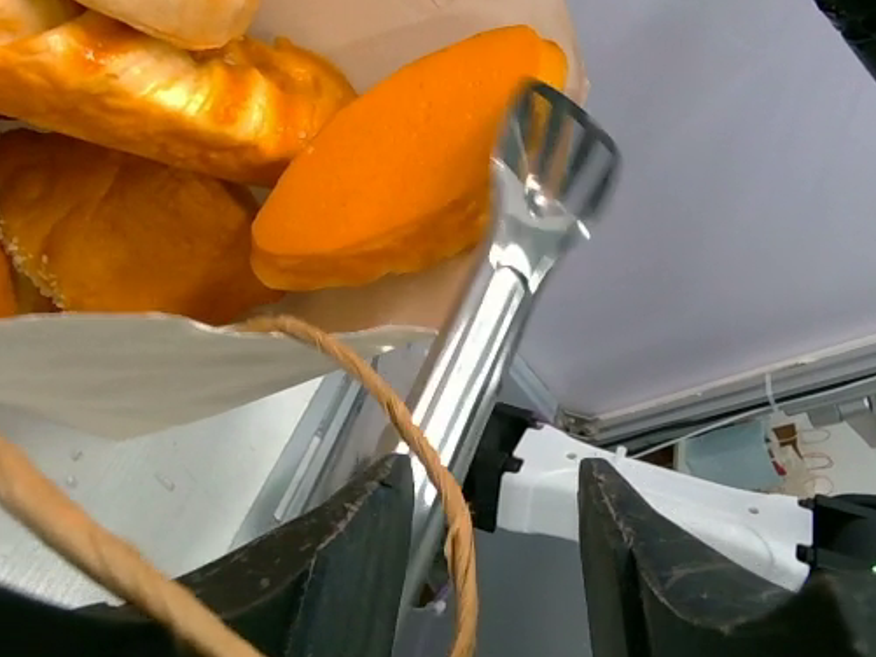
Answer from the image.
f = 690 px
To open up the sideways distance to the bun at (x=114, y=231), should the arm shift right or left as seen by the wrist camera?
right
If the wrist rolled 180 degrees so the camera is upside down, would the bun at (x=114, y=231) show up to the left or right of the orange pastry at (x=385, y=196)?
right
Turn this picture upside down. Is the orange pastry at (x=385, y=196) then on the left or right of the croissant at (x=229, y=112)?
left
Would turning the camera left swing it toward or away from the croissant at (x=229, y=112)?
toward
